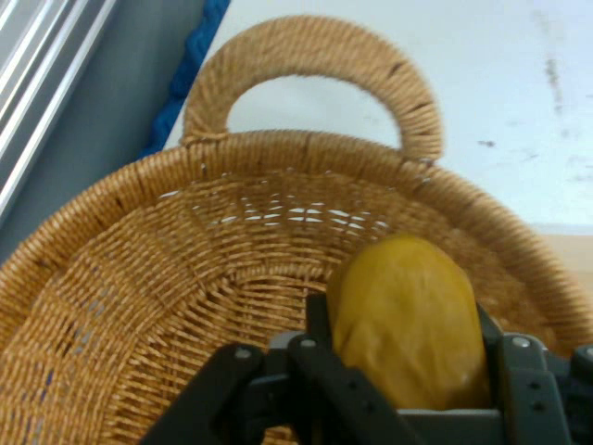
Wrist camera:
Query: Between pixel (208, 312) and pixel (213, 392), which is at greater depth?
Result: pixel (208, 312)
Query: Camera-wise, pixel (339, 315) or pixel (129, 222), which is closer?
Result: pixel (339, 315)
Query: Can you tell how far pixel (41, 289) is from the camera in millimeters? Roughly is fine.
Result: 248 mm
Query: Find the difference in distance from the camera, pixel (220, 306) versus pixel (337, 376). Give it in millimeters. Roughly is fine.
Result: 185 mm
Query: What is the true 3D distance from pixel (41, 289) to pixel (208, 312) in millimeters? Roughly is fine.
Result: 83 mm
